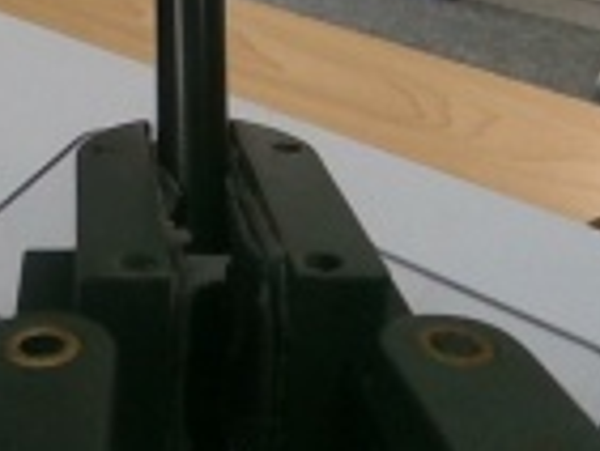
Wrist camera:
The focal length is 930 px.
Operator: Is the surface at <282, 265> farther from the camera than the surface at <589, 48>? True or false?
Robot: false
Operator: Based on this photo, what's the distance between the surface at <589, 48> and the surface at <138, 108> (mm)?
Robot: 1453 mm
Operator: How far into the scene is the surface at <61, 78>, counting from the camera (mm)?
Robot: 403 mm from the camera.
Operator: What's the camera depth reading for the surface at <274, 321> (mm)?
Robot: Approximately 83 mm.
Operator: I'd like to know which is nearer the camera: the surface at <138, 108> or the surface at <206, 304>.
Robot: The surface at <206, 304> is nearer the lens.
